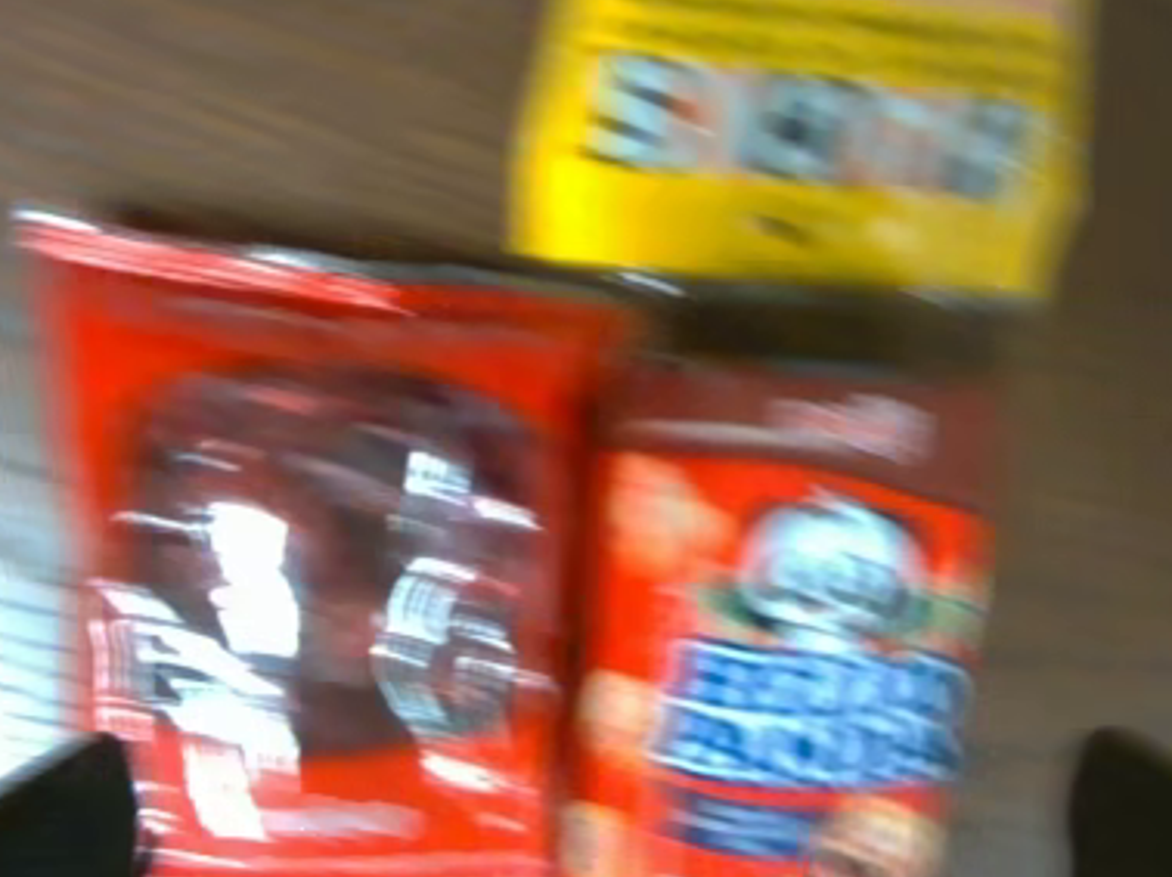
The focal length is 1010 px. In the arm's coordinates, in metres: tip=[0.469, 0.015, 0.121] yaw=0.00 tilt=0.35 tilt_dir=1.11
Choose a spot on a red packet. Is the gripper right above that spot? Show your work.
Red packet: pixel (305, 602)
Spot straight below the gripper: (506, 566)
Error right in the image ~ -0.038 m
Error up in the image ~ -0.006 m
Image right, in the arm's axes = (cos(yaw), sin(yaw)) = (cos(0.00), sin(0.00)) = (1.000, 0.000)
Image up, in the arm's axes = (-sin(yaw), cos(yaw)) = (0.000, 1.000)
Move = error right * image right + error up * image up = -0.038 * (1.000, 0.000) + (-0.006) * (0.000, 1.000) = (-0.038, -0.006) m
Target = tip + move = (0.469, 0.015) + (-0.038, -0.006) = (0.431, 0.009) m
Distance to move = sqrt((-0.038)**2 + (-0.006)**2) = 0.038 m
Lined up (within 0.02 m)? 0.038 >= 0.02, so no
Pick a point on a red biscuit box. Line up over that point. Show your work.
Red biscuit box: pixel (801, 667)
Spot straight below the gripper: (506, 566)
Error right in the image ~ 0.055 m
Error up in the image ~ -0.019 m
Image right, in the arm's axes = (cos(yaw), sin(yaw)) = (cos(0.00), sin(0.00)) = (1.000, 0.000)
Image up, in the arm's axes = (-sin(yaw), cos(yaw)) = (0.000, 1.000)
Move = error right * image right + error up * image up = 0.055 * (1.000, 0.000) + (-0.019) * (0.000, 1.000) = (0.055, -0.019) m
Target = tip + move = (0.469, 0.015) + (0.055, -0.019) = (0.524, -0.004) m
Distance to move = sqrt(0.055**2 + (-0.019)**2) = 0.058 m
Lined up already (within 0.02 m)? 0.058 >= 0.02, so no
